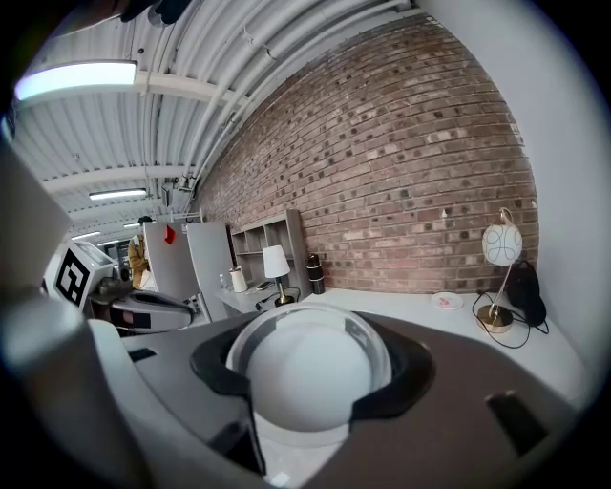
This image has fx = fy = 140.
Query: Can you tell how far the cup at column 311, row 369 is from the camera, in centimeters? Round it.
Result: Around 7 centimeters.
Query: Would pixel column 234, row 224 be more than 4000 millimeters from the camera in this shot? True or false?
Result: False.
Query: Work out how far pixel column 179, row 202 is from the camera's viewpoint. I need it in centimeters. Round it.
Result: Around 314 centimeters.
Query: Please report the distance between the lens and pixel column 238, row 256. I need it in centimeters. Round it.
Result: Around 149 centimeters.
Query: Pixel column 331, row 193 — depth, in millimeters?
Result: Around 853 millimeters.
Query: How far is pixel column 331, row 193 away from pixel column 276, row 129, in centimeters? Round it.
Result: Around 80 centimeters.
